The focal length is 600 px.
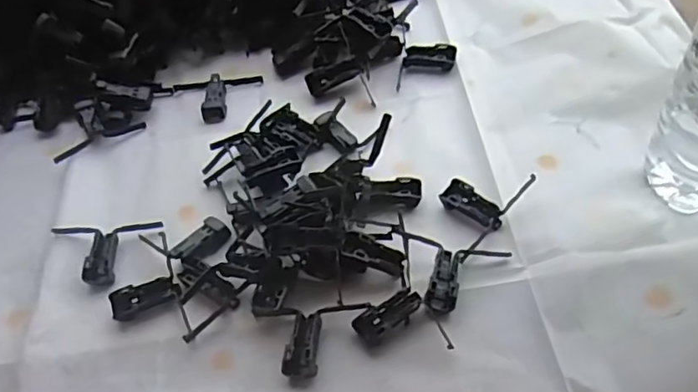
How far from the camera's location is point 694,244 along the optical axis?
408 millimetres

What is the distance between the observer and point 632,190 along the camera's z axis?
448mm

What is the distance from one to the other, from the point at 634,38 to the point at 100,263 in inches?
18.82

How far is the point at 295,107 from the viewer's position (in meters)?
0.545

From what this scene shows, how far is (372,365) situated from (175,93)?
1.096 ft

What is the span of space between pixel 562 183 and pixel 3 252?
0.438 metres

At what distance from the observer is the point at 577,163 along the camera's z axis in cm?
46.8

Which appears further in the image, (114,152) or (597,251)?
(114,152)

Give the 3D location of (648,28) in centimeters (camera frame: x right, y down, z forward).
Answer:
(26.3, -14.6, 54.3)

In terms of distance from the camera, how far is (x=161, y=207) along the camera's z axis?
1.583 feet

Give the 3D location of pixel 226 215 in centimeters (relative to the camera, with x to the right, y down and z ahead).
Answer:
(-9.5, 1.5, 46.4)

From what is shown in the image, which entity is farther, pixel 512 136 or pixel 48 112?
pixel 48 112

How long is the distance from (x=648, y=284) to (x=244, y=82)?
15.05 inches

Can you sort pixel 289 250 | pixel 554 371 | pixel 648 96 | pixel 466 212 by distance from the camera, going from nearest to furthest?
pixel 554 371, pixel 289 250, pixel 466 212, pixel 648 96

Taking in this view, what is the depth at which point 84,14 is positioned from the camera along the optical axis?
570mm

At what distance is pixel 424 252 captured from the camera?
413mm

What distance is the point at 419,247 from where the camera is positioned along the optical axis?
414 millimetres

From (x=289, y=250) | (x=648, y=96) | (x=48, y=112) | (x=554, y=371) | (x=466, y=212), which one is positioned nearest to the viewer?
(x=554, y=371)

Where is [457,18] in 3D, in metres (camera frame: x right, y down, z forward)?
(0.105, -0.171, 0.598)

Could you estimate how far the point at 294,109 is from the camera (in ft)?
1.782

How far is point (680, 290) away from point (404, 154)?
0.735 feet

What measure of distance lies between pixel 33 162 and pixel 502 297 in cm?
41.6
